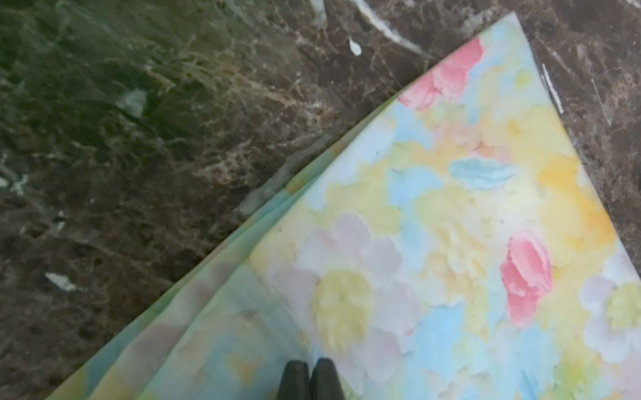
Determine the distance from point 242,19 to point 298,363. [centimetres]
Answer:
10 cm or so.
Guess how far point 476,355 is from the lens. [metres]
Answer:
Somewhere near 0.12 m.
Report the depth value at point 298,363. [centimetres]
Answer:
Somewhere near 9 cm.
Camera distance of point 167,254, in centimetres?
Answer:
It's 11 cm away.
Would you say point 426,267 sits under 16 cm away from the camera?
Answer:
Yes
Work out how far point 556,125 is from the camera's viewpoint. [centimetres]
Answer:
Maybe 16 cm.
